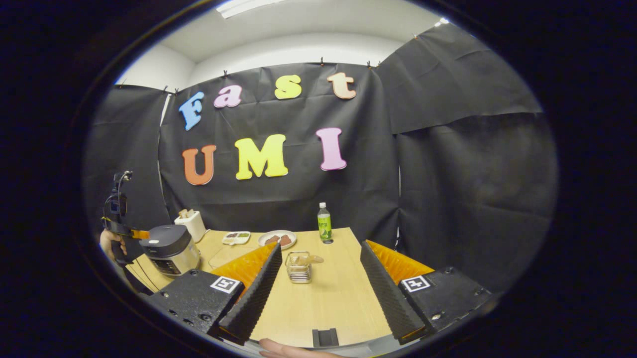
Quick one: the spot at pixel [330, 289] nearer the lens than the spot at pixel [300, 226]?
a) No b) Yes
b
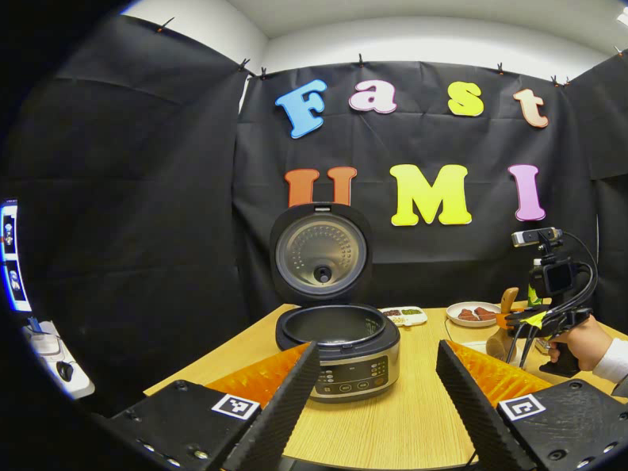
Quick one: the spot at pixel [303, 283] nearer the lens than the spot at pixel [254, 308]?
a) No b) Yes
b
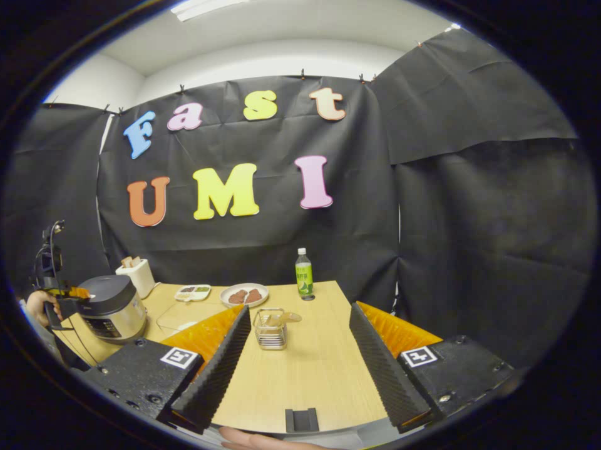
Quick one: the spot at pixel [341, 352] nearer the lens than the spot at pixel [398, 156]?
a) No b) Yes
b
